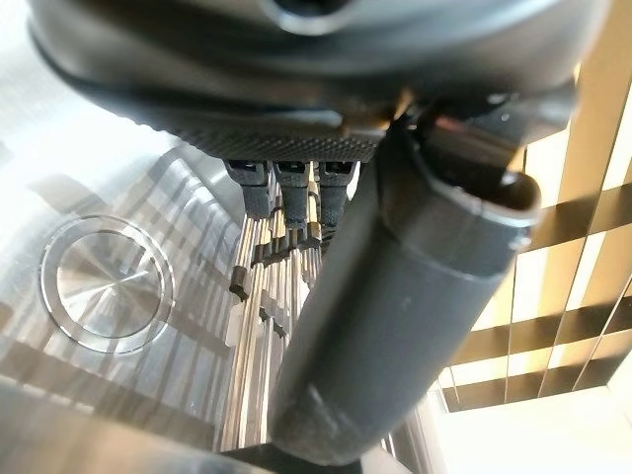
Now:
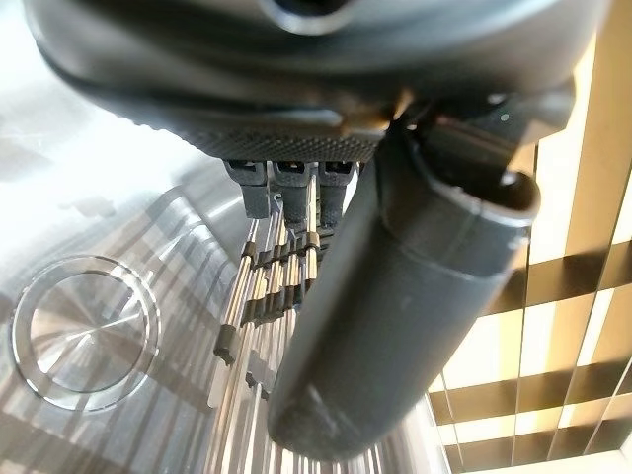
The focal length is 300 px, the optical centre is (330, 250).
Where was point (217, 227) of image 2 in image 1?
[217, 188]
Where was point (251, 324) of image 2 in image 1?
[260, 265]
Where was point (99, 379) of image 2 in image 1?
[124, 327]
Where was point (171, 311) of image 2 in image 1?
[182, 268]
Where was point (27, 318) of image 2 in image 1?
[52, 273]
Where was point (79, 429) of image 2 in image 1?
[114, 368]
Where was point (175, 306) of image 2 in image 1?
[186, 264]
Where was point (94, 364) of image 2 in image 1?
[119, 314]
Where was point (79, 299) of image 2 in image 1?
[97, 256]
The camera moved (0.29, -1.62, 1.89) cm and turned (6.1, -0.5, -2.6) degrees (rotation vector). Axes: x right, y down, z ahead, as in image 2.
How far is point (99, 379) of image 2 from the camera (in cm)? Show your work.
Same point in image 1: (124, 327)
Lens distortion: small
With the camera's turn undone = (124, 327) rotated by (-6.1, 0.5, 2.6) degrees = (117, 352)
Shift in y = 352 − 379 = -27 px
Pixels from centre = 352 − 250 = 102 px
Depth = (focal length × move down − pixels from centre × move ahead) ÷ shift = (300 × (-1.62) − 102 × 1.89) ÷ (-27) = (-486 − 192.78) ÷ (-27) = -678.78 ÷ (-27) = 25.1 cm
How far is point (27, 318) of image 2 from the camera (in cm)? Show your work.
Same point in image 1: (52, 273)
Lens distortion: small
With the camera's turn undone = (52, 273) rotated by (-6.1, 0.5, 2.6) degrees = (52, 292)
Shift in y = 292 − 318 = -26 px
Pixels from centre = 292 − 250 = 42 px
Depth = (focal length × move down − pixels from centre × move ahead) ÷ shift = (300 × (-1.62) − 42 × 1.89) ÷ (-26) = (-486 − 79.38) ÷ (-26) = -565.38 ÷ (-26) = 21.7 cm
